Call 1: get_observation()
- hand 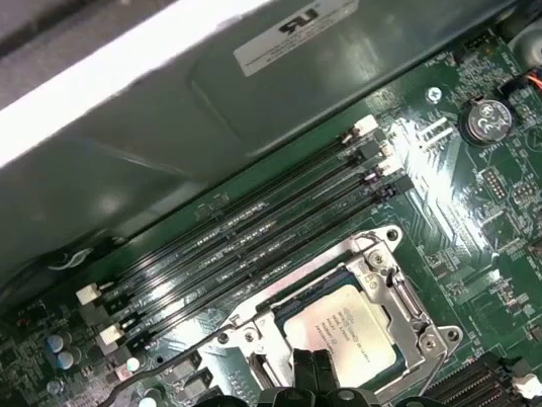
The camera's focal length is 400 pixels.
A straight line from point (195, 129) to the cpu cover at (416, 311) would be 13.2 centimeters long.
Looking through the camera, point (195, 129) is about 11.1 centimeters away.
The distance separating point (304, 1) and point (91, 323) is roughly 17.3 centimeters.
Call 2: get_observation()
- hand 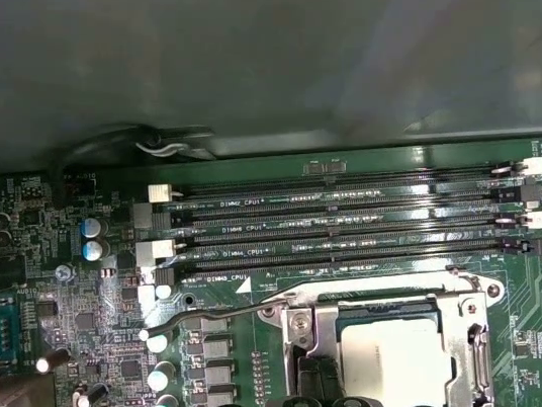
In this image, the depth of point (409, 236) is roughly 16.2 centimeters.
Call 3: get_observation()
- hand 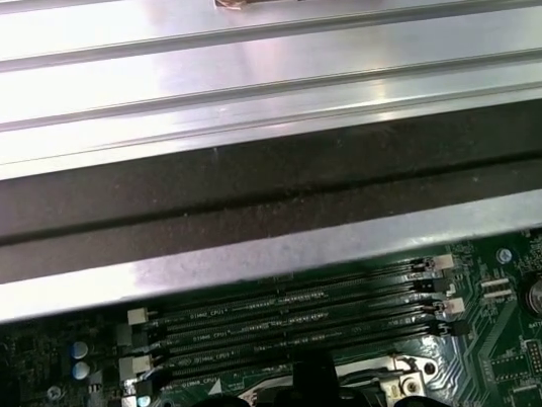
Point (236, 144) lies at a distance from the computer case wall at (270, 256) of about 1.6 centimeters.
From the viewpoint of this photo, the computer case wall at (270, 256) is 5.4 centimeters away.
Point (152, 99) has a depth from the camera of 24.1 centimeters.
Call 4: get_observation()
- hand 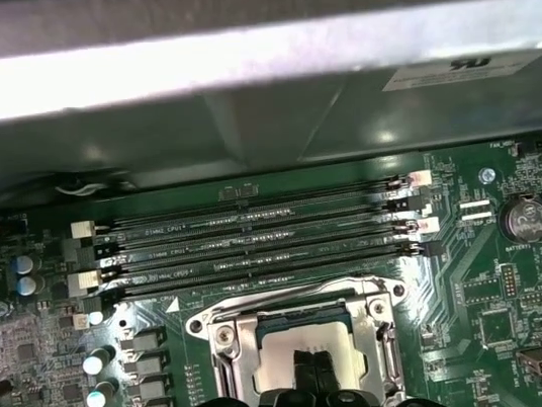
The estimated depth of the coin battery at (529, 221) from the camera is 18.1 centimeters.
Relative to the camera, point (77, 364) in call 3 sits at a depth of 18.4 centimeters.
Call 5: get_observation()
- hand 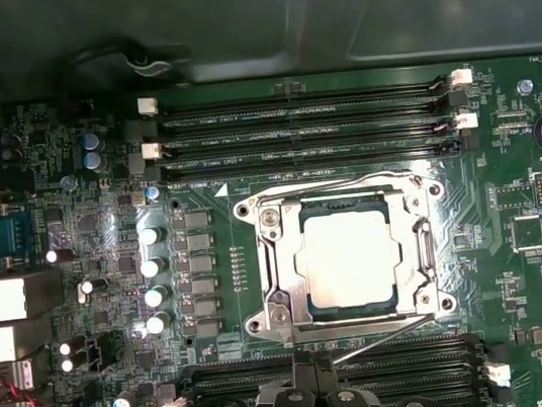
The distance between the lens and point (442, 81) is 18.3 centimeters.
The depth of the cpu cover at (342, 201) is 18.8 centimeters.
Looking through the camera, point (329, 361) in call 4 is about 15.0 centimeters away.
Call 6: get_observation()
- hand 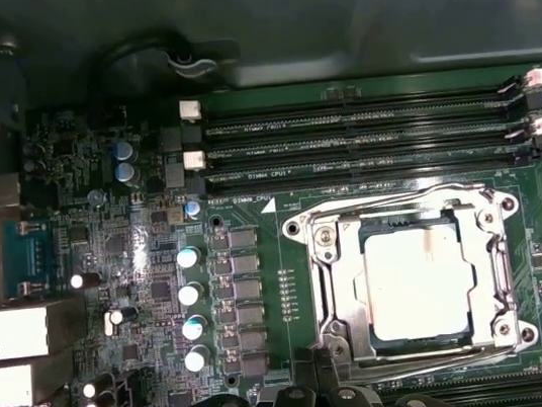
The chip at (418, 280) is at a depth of 15.9 centimeters.
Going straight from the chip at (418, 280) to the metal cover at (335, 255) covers 3.5 centimeters.
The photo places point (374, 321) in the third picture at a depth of 19.2 centimeters.
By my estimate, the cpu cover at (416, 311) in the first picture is 18.0 centimeters from the camera.
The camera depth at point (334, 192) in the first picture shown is 18.7 centimeters.
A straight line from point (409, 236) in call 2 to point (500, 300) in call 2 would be 4.8 centimeters long.
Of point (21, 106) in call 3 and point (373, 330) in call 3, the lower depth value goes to point (373, 330) in call 3.
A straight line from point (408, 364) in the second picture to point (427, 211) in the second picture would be 6.2 centimeters long.
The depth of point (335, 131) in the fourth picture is 12.8 centimeters.
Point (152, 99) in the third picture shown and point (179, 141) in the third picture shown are 3.1 centimeters apart.
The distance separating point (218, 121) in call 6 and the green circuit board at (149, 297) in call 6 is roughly 8.0 centimeters.
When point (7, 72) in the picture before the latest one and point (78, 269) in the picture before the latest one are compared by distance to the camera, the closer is point (7, 72) in the picture before the latest one.
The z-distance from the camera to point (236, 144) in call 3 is 5.4 centimeters.
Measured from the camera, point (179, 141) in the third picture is 23.6 centimeters away.
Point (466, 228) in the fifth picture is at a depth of 19.2 centimeters.
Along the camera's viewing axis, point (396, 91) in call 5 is 19.2 centimeters out.
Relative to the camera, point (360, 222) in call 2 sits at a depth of 16.3 centimeters.
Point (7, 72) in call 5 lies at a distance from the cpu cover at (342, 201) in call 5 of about 15.2 centimeters.
